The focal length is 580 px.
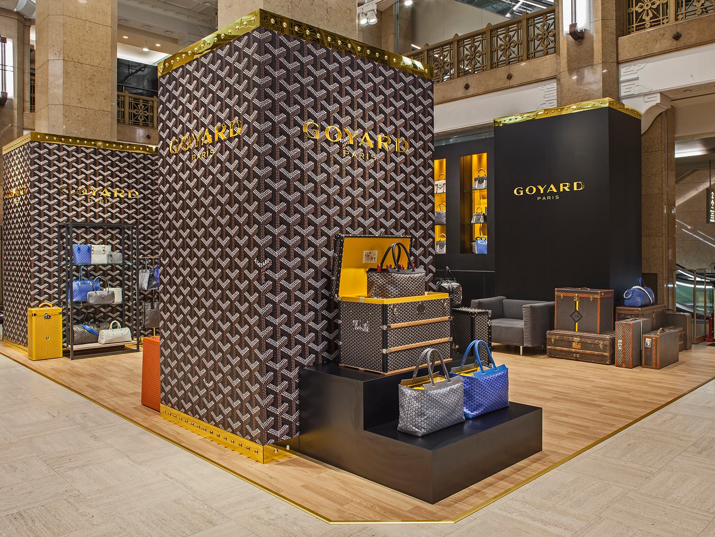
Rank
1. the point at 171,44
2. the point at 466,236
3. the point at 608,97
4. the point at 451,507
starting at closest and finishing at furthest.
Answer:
the point at 451,507 → the point at 608,97 → the point at 466,236 → the point at 171,44

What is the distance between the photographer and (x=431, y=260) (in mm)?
4744

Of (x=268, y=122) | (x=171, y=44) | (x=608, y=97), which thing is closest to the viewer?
(x=268, y=122)

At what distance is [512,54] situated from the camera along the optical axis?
10376mm

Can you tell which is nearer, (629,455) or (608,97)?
(629,455)

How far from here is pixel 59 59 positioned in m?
8.60

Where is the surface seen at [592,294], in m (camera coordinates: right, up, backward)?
(3.02, -0.33, -7.38)

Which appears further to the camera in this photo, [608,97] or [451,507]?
[608,97]

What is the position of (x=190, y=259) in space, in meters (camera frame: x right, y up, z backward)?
(-1.29, 0.07, -4.44)

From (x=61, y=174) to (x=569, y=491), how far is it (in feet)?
25.7

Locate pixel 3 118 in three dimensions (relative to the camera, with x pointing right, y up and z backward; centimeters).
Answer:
(-882, 373, -1444)

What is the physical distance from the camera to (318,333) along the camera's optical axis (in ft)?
13.1

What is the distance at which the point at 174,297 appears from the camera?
4.64 meters

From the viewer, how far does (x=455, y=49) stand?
11285mm

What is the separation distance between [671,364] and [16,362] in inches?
329

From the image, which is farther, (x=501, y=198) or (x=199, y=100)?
(x=501, y=198)

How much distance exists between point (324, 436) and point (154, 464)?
3.62 feet

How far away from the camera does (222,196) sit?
404 cm

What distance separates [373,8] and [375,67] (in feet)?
30.4

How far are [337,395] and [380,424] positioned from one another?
0.32 m

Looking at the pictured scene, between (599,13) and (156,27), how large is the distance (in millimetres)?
12638

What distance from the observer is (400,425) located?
10.8 ft

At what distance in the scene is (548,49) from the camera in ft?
32.4
